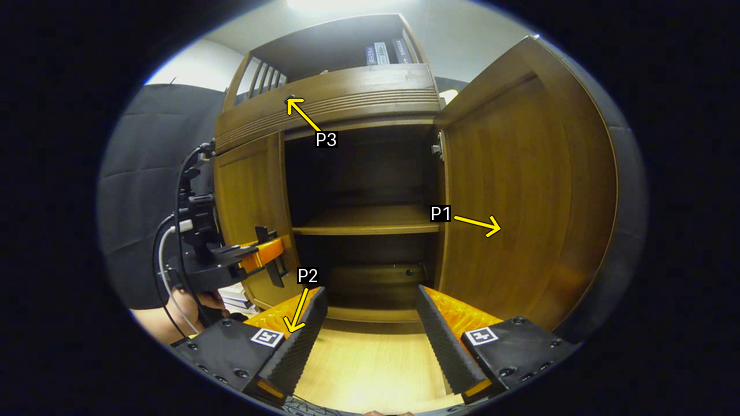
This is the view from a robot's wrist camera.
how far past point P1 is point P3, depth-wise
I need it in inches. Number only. 5
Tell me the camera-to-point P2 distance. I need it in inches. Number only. 3
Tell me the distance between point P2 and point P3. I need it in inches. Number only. 15
